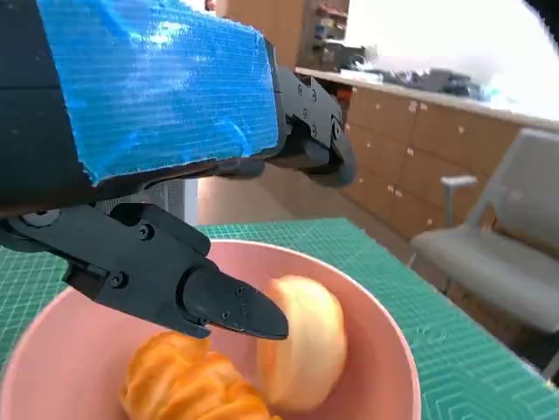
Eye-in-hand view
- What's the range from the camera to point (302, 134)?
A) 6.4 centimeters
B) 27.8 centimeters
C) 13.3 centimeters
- C) 13.3 centimeters
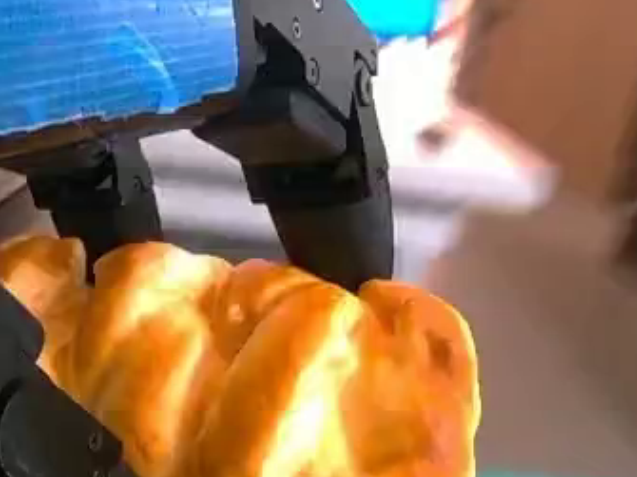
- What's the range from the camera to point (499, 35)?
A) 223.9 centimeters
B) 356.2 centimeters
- B) 356.2 centimeters
